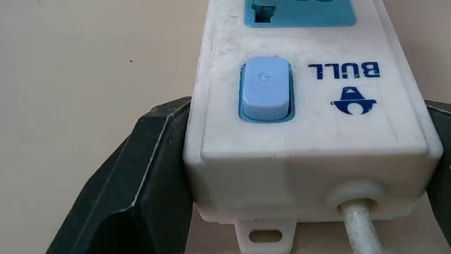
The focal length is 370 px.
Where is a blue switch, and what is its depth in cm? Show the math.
Pixel: (264, 90)
Edge pixels: (240, 89), (292, 89)
Apparent size = 292 - 240 = 52 px
Real size ≈ 1.1 cm
Distance from the camera = focal length * real size / apparent size = 370 * 1.1 / 52 = 7.8 cm
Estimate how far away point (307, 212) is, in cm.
8.6
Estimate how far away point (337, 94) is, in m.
0.083
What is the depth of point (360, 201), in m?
0.082
